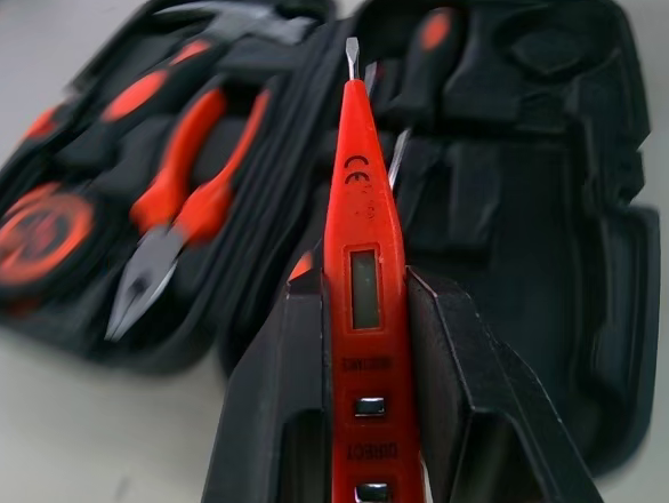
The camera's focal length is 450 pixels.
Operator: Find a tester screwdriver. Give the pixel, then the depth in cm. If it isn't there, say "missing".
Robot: (362, 294), 9 cm
